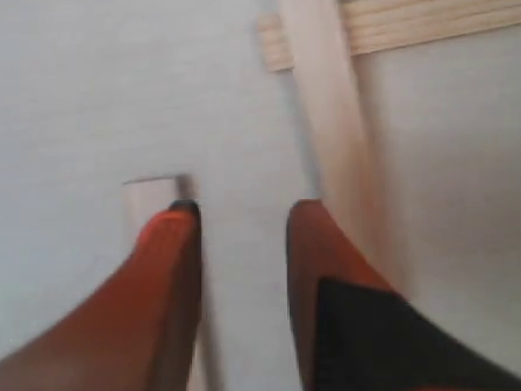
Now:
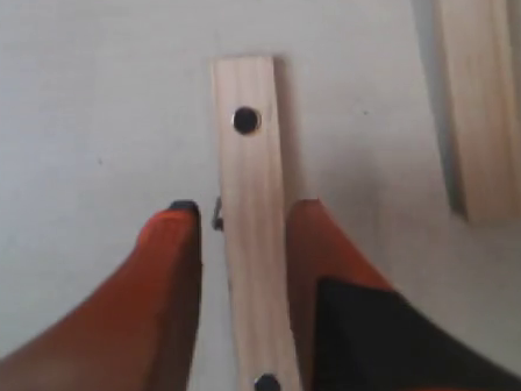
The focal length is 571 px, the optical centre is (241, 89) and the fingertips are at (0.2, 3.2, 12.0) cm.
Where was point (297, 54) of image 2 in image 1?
[196, 174]
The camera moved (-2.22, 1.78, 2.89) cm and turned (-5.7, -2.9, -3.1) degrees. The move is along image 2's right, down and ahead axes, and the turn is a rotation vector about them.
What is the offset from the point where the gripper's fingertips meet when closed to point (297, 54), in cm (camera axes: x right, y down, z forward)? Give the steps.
In image 1: (196, 174)
Lens distortion: small
Corrected for the turn = (196, 174) rotated by (5.7, 2.9, 3.1) degrees = (222, 115)
Shift in x = 222 - 297 = -75 px
Pixels from centre = 222 - 241 = -19 px
Depth = (focal length * move right - pixels from centre * move ahead) / shift = (571 * (-2.22) - (-19) * 2.89) / (-75) = (-1267.62 - (-54.91)) / (-75) = -1212.71 / (-75) = 16.2 cm
Right of the camera = (x - centre x) * depth / focal length = (297 - 241) * 16.2 / 571 = 1.6 cm
Down from the camera = (y - centre y) * depth / focal length = (54 - 89) * 16.2 / 571 = -1.0 cm
Offset = (right, down, depth) - fingertips = (1.6, -1.0, 16.2) - (0.2, 3.2, 12.0) = (1.4, -4.2, 4.2) cm
Is that point where the fingertips would close? no
